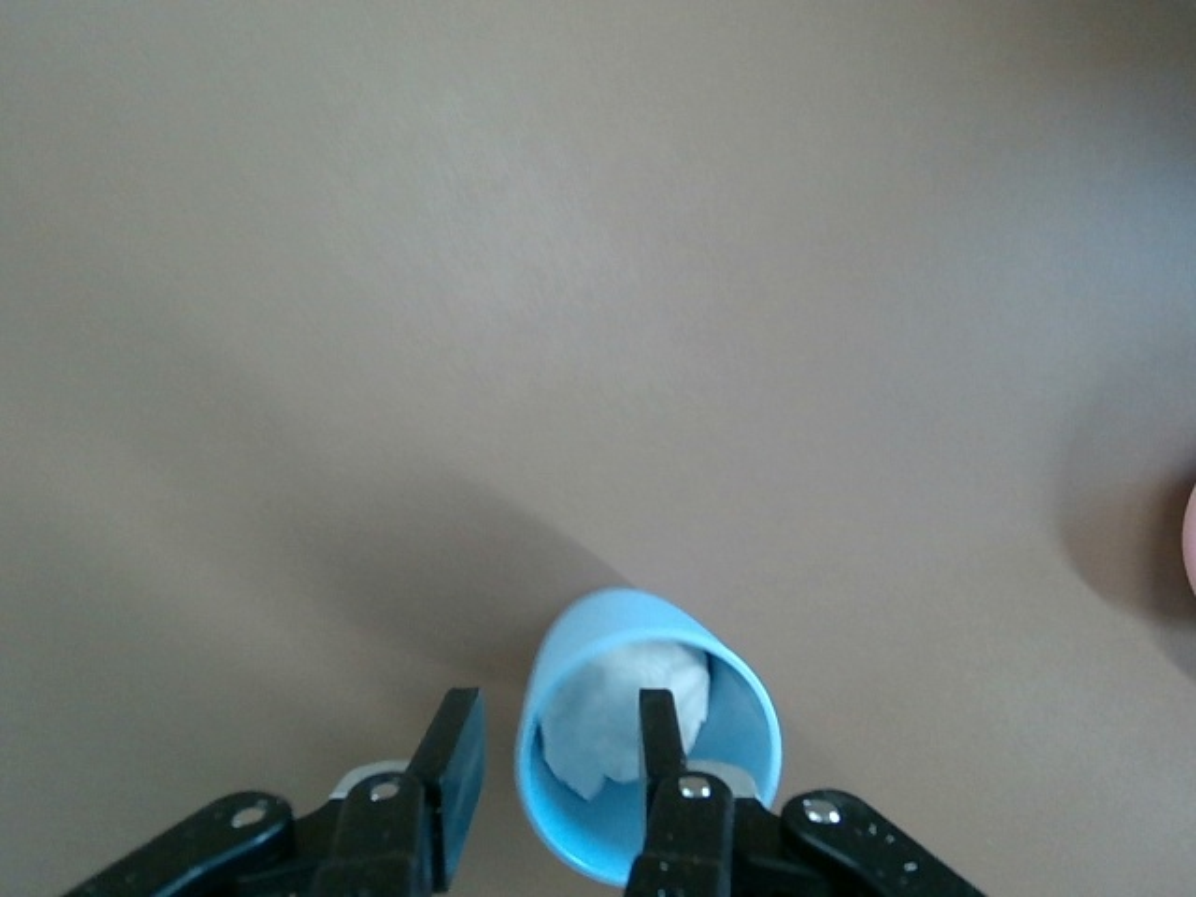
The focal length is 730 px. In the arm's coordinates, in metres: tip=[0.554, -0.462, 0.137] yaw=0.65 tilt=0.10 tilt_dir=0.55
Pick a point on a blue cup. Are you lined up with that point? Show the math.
Blue cup: pixel (595, 836)
Spot straight below the gripper: (546, 569)
Gap right in the picture ~ 0.012 m
Gap up in the picture ~ -0.062 m
Picture right, in the arm's axes = (cos(yaw), sin(yaw)) = (cos(0.65), sin(0.65)) = (0.796, 0.605)
Picture up, in the arm's axes = (-sin(yaw), cos(yaw)) = (-0.605, 0.796)
Move = gap right * picture right + gap up * picture up = 0.012 * (0.796, 0.605) + (-0.062) * (-0.605, 0.796) = (0.047, -0.042) m
Target = tip + move = (0.554, -0.462) + (0.047, -0.042) = (0.601, -0.504) m
Distance to move = sqrt(0.047**2 + (-0.042)**2) = 0.063 m
Lined up (within 0.02 m)? 0.063 >= 0.02, so no
